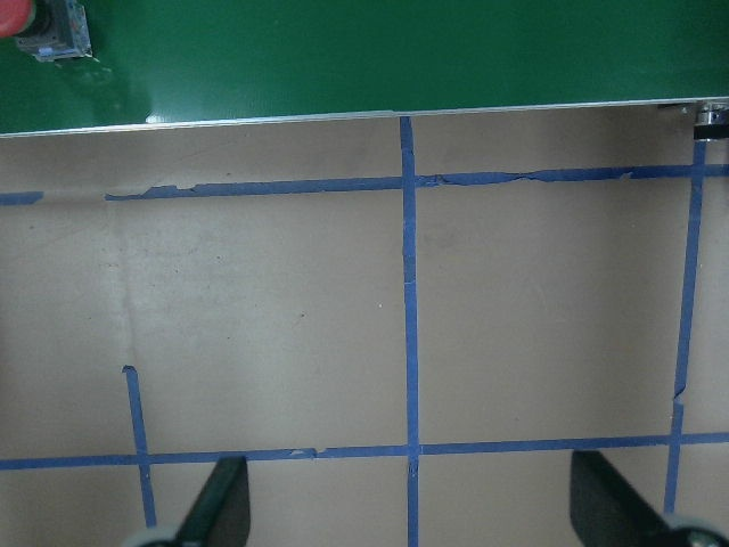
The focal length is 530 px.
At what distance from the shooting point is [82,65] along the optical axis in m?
0.349

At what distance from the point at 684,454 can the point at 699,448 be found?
0.050ft

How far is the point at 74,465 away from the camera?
0.477m

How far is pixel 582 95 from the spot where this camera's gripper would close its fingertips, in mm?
288

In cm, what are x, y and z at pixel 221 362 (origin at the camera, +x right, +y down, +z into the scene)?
(-13.1, 8.1, 46.0)

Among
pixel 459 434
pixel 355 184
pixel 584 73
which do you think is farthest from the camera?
pixel 459 434

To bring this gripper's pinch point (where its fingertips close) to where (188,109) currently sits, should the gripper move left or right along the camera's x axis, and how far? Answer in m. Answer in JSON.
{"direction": "left", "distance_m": 0.133}

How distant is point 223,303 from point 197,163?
0.118 meters

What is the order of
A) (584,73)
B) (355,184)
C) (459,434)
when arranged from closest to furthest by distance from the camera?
(584,73), (355,184), (459,434)

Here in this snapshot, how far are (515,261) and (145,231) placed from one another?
0.310m

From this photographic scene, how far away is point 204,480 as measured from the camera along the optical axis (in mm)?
481

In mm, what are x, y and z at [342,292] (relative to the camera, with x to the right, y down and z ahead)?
(-25, 19, 448)

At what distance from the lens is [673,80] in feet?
1.136

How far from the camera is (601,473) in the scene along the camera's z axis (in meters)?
0.129

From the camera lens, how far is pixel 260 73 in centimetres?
34.8

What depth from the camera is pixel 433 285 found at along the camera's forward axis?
1.468 feet

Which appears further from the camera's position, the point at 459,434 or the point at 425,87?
the point at 459,434

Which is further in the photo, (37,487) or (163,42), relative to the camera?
(37,487)

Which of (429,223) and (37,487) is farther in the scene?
(37,487)

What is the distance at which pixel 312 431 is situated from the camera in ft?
1.550

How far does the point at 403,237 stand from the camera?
1.442ft

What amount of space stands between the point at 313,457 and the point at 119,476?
17.9cm

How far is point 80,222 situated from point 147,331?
0.105 metres

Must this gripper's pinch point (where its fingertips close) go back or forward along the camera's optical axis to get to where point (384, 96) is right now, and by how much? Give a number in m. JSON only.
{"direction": "forward", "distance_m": 0.189}

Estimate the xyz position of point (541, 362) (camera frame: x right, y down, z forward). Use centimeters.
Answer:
(14.9, 8.1, 46.1)

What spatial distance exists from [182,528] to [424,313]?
352mm

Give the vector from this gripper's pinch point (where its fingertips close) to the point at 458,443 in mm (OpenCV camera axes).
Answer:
(68, 97, 315)
